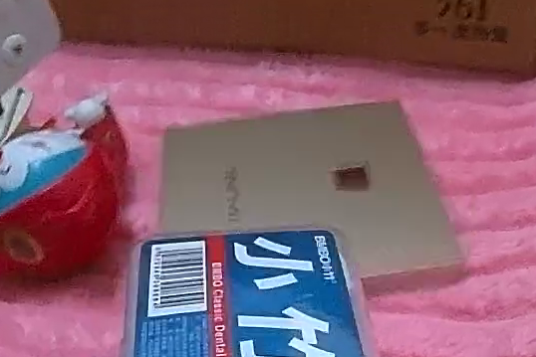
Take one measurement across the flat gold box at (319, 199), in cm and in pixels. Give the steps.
True span ~ 8.9 cm
Edge pixels: (156, 219), (437, 186)
Apparent span = sqrt((437 - 156)**2 + (219 - 186)**2) = 283 px
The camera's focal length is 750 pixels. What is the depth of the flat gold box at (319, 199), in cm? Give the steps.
Distance = focal length * true span / apparent span = 750 * 8.9 / 283 = 23.6 cm
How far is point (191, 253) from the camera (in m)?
0.162
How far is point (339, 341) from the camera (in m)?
0.141
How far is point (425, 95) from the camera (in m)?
0.276
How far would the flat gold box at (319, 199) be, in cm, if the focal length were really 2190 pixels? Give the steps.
Distance = focal length * true span / apparent span = 2190 * 8.9 / 283 = 68.9 cm
